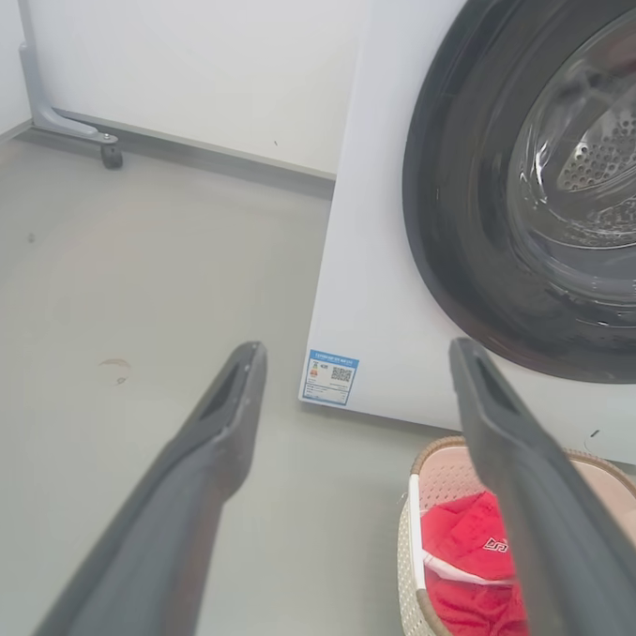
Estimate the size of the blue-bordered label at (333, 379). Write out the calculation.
True size ≈ 6.7 cm
Endpoints: (306, 373), (351, 383)
Apparent size = sqrt((351 - 306)^2 + (383 - 373)^2) = 46 px
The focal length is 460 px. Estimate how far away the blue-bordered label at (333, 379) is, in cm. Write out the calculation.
Distance = focal length * true size / apparent size = 460 * 6.7 / 46 = 67.0 cm
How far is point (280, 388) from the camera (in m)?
0.746
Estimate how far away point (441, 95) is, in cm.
36.4
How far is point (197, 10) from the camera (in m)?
0.954
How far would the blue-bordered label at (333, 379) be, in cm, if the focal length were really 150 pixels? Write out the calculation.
Distance = focal length * true size / apparent size = 150 * 6.7 / 46 = 21.8 cm
